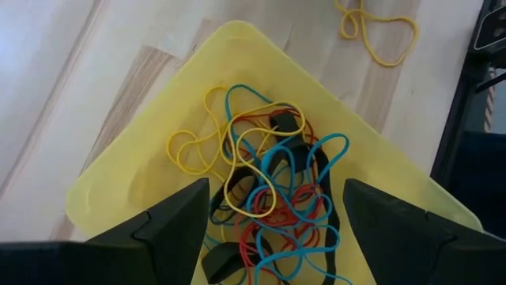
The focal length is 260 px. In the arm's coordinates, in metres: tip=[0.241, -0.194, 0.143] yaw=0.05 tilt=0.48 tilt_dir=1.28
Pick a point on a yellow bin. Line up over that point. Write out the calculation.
Yellow bin: at (143, 169)
Where the gripper would land: (242, 181)
Offset right in the image: about -0.092 m
Offset up in the image: about 0.011 m
Image right, in the arm's axes = (cos(yaw), sin(yaw)) = (cos(0.05), sin(0.05)) = (0.999, 0.050)
Image up, in the arm's axes = (-sin(yaw), cos(yaw)) = (-0.050, 0.999)
Move = offset right * image right + offset up * image up = -0.092 * (0.999, 0.050) + 0.011 * (-0.050, 0.999) = (-0.092, 0.006) m
Target = tip + move = (0.241, -0.194) + (-0.092, 0.006) = (0.149, -0.188) m
Distance to move = sqrt((-0.092)^2 + 0.006^2) = 0.092 m
Lined up already (within 0.02 m)? 0.092 >= 0.02, so no
